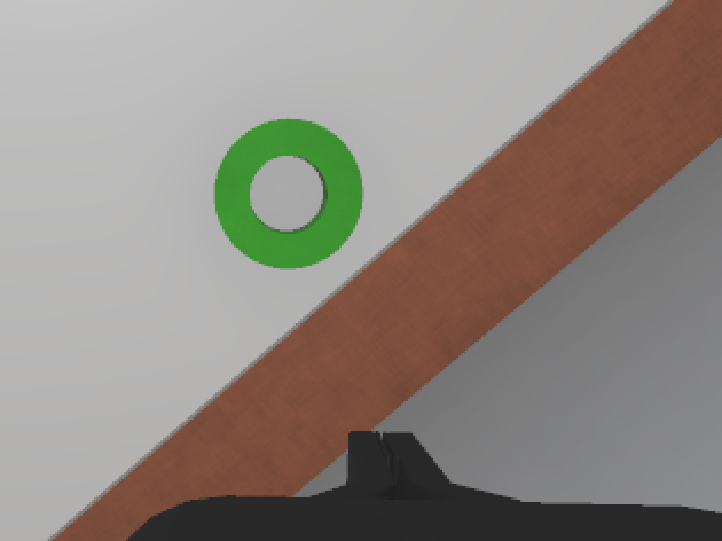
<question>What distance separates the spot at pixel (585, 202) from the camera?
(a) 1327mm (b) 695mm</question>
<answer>(a)</answer>
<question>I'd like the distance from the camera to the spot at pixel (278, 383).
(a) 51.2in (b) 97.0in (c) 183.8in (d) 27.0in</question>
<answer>(a)</answer>
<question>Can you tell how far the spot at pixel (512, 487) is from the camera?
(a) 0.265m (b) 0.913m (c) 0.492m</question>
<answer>(b)</answer>
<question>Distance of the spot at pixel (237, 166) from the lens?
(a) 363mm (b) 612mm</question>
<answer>(a)</answer>
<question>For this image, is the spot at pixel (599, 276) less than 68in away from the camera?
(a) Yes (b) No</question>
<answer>(a)</answer>
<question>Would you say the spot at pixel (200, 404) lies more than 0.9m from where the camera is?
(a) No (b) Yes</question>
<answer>(a)</answer>
